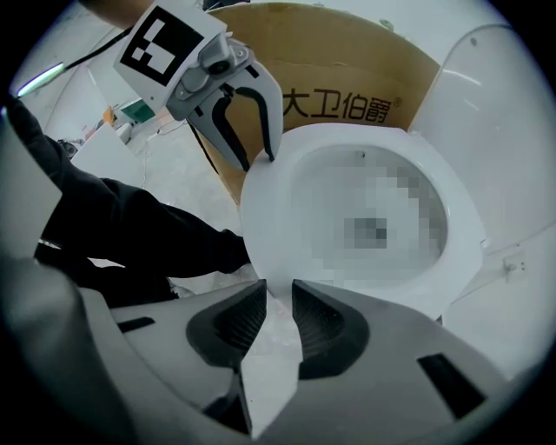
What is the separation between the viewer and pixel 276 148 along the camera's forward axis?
15.5cm

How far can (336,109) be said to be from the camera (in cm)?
27.8

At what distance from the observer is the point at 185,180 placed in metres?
0.774

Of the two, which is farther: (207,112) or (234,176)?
(234,176)

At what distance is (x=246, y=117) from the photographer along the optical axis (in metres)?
0.278

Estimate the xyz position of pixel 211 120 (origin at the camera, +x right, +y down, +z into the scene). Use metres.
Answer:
(-0.075, -0.109, 0.114)

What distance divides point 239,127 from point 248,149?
0.074 metres

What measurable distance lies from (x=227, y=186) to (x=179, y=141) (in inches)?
43.11

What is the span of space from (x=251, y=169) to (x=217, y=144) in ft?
0.183

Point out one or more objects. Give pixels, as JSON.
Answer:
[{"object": "seat", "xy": [286, 182]}]

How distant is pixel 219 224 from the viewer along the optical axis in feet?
2.083

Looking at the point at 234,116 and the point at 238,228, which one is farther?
the point at 238,228

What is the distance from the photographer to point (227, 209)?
663mm

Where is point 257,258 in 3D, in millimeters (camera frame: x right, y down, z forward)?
(-24, 42, 136)

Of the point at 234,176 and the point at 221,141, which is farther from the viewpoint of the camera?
the point at 234,176

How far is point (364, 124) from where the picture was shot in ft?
1.022

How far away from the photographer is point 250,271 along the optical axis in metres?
0.523

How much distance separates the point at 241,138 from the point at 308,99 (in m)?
0.208
